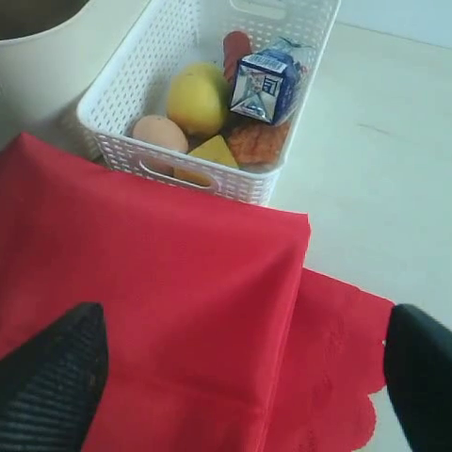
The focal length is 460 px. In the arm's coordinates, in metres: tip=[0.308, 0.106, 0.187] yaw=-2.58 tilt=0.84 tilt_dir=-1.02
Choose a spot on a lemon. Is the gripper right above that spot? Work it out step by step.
Lemon: at (196, 93)
Spot straight below the gripper: (234, 404)
Error right in the picture ≈ -0.035 m
Error up in the picture ≈ 0.230 m
Picture right, in the arm's axes = (cos(yaw), sin(yaw)) = (cos(-2.58), sin(-2.58)) = (-0.846, -0.533)
Picture up, in the arm's axes = (-sin(yaw), cos(yaw)) = (0.533, -0.846)
Move = error right × picture right + error up × picture up = -0.035 × (-0.846, -0.533) + 0.230 × (0.533, -0.846) = (0.152, -0.176) m
Goal = tip + move = (0.308, 0.106) + (0.152, -0.176) = (0.460, -0.070) m
Length of the move = √(0.152² + (-0.176)²) = 0.233 m
Lined up (within 0.02 m)? 0.233 ≥ 0.02, so no
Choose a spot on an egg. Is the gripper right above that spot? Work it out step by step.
Egg: at (158, 133)
Spot straight below the gripper: (234, 404)
Error right in the picture ≈ -0.063 m
Error up in the picture ≈ 0.196 m
Picture right, in the arm's axes = (cos(yaw), sin(yaw)) = (cos(-2.58), sin(-2.58)) = (-0.846, -0.533)
Picture up, in the arm's axes = (-sin(yaw), cos(yaw)) = (0.533, -0.846)
Move = error right × picture right + error up × picture up = -0.063 × (-0.846, -0.533) + 0.196 × (0.533, -0.846) = (0.158, -0.132) m
Goal = tip + move = (0.308, 0.106) + (0.158, -0.132) = (0.466, -0.026) m
Length of the move = √(0.158² + (-0.132)²) = 0.206 m
Lined up (within 0.02 m)? 0.206 ≥ 0.02, so no
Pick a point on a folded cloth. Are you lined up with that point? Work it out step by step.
Folded cloth: at (135, 255)
Spot straight below the gripper: (234, 404)
Error right in the picture ≈ -0.070 m
Error up in the picture ≈ 0.092 m
Picture right, in the arm's axes = (cos(yaw), sin(yaw)) = (cos(-2.58), sin(-2.58)) = (-0.846, -0.533)
Picture up, in the arm's axes = (-sin(yaw), cos(yaw)) = (0.533, -0.846)
Move = error right × picture right + error up × picture up = -0.070 × (-0.846, -0.533) + 0.092 × (0.533, -0.846) = (0.108, -0.041) m
Goal = tip + move = (0.308, 0.106) + (0.108, -0.041) = (0.416, 0.065) m
Length of the move = √(0.108² + (-0.041)²) = 0.116 m
Lined up (within 0.02 m)? 0.116 ≥ 0.02, so no
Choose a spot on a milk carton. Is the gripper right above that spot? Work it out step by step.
Milk carton: at (263, 86)
Spot straight below the gripper: (234, 404)
Error right in the picture ≈ 0.018 m
Error up in the picture ≈ 0.225 m
Picture right, in the arm's axes = (cos(yaw), sin(yaw)) = (cos(-2.58), sin(-2.58)) = (-0.846, -0.533)
Picture up, in the arm's axes = (-sin(yaw), cos(yaw)) = (0.533, -0.846)
Move = error right × picture right + error up × picture up = 0.018 × (-0.846, -0.533) + 0.225 × (0.533, -0.846) = (0.105, -0.200) m
Goal = tip + move = (0.308, 0.106) + (0.105, -0.200) = (0.413, -0.094) m
Length of the move = √(0.105² + (-0.200)²) = 0.226 m
Lined up (within 0.02 m)? 0.226 ≥ 0.02, so no
